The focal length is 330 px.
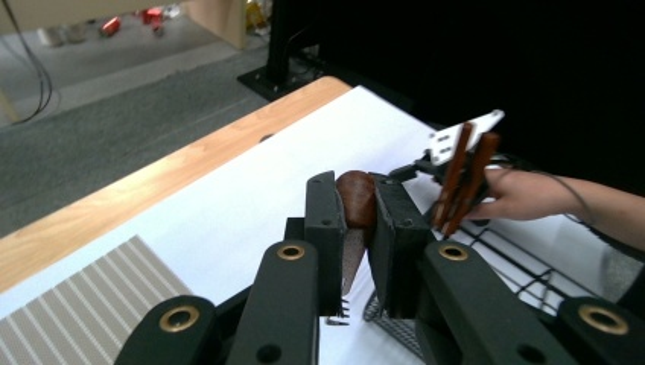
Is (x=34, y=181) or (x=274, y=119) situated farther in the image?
(x=34, y=181)

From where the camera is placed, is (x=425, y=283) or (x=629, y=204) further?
(x=629, y=204)

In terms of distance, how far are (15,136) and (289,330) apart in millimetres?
1820

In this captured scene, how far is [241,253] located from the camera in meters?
0.393

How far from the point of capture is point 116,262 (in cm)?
35.8

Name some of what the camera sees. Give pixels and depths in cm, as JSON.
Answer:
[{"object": "handle", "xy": [355, 199], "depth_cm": 9.7}]

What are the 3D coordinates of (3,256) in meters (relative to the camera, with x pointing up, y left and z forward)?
(-0.082, 0.354, 0.365)

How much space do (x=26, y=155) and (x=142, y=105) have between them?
49.9 centimetres

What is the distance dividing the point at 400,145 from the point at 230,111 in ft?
4.182

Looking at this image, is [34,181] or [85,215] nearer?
[85,215]

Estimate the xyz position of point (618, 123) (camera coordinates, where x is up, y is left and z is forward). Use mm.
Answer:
(147, -739, 819)

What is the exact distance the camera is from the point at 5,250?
369 millimetres

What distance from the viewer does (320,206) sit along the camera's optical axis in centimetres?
8.7

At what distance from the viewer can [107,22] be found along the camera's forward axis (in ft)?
6.695

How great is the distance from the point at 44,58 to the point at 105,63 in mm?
288

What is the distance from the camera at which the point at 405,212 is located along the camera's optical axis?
8.4cm

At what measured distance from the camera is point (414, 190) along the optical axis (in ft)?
1.677

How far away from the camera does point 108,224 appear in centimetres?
41.0
